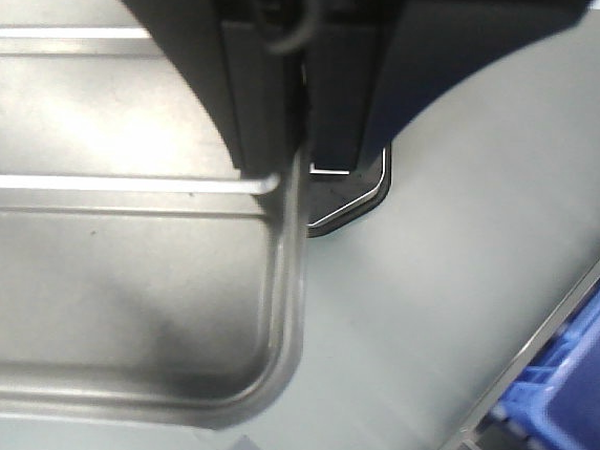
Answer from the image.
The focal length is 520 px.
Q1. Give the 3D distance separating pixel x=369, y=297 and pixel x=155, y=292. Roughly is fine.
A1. about 85 centimeters

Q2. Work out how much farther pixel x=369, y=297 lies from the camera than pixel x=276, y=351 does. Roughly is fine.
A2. about 84 centimeters

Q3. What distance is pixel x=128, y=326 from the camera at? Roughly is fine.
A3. about 14 centimeters

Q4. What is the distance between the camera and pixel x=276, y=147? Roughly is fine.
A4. about 10 centimeters

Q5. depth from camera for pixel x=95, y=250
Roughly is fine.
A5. about 15 centimeters

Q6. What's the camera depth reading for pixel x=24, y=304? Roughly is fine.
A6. about 14 centimeters

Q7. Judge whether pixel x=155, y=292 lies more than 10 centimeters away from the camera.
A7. yes

